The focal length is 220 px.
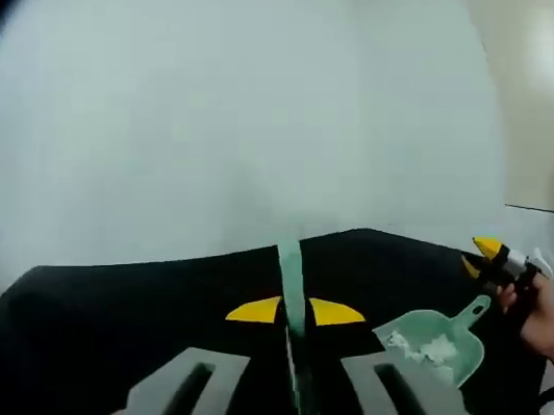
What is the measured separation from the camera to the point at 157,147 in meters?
0.48

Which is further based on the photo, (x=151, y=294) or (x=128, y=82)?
(x=128, y=82)

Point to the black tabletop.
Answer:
[111, 306]

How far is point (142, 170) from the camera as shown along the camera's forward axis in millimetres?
472

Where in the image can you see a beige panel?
(549, 77)

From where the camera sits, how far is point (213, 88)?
0.51 m

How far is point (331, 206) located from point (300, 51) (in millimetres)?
552

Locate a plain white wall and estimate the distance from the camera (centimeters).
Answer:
(215,98), 52.1 centimeters

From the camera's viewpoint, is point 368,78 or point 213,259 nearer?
point 213,259

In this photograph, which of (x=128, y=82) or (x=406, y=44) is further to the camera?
(x=406, y=44)

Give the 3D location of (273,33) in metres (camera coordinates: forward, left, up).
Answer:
(0.545, 0.025, 0.554)

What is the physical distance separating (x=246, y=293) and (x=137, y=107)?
1.654 ft

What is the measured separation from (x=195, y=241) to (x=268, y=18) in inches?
28.90

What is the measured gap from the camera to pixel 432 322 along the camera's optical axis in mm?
215

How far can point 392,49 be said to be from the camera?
57.1 centimetres

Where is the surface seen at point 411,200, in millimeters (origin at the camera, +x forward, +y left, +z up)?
(627, -441, 20)

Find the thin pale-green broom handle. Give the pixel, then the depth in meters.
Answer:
[291,269], 0.099 meters

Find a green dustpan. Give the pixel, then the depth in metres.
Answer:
(429, 342), 0.193 metres

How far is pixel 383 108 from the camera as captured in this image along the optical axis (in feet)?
2.21

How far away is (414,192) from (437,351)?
1.830ft

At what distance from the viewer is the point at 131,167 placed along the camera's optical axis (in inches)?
18.02

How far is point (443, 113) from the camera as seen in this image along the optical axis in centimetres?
47.5
